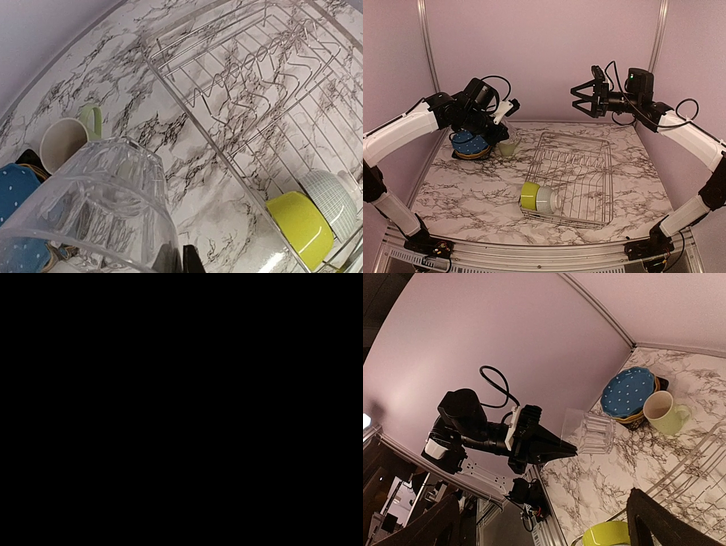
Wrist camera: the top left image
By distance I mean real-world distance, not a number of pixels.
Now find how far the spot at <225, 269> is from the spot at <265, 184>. Roughly 14.7 cm
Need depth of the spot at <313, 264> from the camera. Roughly 19.4 cm
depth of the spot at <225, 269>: Roughly 30.0 cm
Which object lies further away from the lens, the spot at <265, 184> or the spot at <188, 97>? The spot at <188, 97>
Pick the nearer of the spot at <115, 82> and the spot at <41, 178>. The spot at <41, 178>
